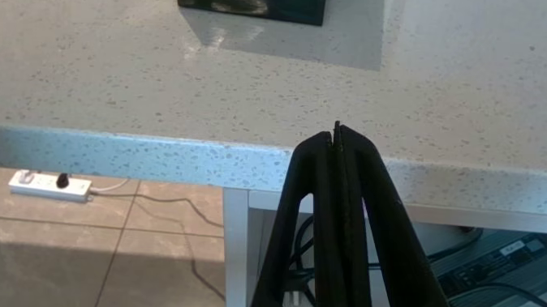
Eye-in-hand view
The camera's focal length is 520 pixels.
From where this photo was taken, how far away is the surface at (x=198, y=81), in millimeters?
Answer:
360 mm
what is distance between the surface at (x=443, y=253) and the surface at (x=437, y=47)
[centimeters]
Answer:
28.5 cm
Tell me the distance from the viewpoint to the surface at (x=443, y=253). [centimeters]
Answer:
59.4 cm
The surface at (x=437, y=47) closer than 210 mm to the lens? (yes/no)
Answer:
no
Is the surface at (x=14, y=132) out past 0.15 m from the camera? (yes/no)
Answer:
yes
